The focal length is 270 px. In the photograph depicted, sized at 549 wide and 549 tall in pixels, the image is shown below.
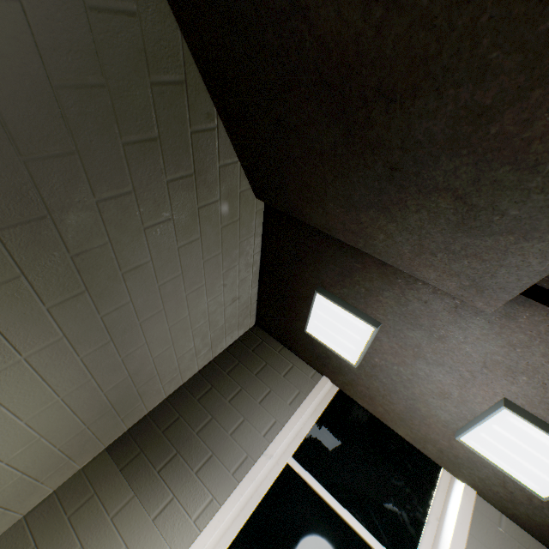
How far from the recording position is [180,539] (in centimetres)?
169

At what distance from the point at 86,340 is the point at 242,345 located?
1540mm

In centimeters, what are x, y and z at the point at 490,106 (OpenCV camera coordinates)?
(50, -39, 64)

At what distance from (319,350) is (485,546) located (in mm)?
1618

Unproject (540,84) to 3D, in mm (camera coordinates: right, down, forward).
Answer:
(537, -383, 554)

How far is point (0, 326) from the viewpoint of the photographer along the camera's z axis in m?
1.09

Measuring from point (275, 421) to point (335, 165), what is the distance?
2.02m

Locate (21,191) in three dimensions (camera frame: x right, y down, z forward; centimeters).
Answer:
(-87, -28, 94)

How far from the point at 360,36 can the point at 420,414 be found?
227cm

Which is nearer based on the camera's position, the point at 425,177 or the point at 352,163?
the point at 425,177

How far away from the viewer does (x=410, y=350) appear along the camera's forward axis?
181 cm

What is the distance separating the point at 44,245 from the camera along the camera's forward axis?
3.53 ft

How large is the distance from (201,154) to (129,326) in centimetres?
106

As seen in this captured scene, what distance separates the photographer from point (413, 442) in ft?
7.25

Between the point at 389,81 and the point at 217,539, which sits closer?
the point at 389,81

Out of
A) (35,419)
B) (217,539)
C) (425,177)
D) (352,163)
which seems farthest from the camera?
(217,539)

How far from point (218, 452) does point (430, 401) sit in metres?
1.57

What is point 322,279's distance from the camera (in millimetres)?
2027

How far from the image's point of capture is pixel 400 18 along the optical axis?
611 mm

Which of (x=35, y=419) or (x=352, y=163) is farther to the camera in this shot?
(x=35, y=419)

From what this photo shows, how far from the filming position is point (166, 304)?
177 centimetres

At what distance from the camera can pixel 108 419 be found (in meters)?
1.88

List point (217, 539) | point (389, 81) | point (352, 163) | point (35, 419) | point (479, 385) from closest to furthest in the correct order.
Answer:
point (389, 81), point (352, 163), point (35, 419), point (479, 385), point (217, 539)
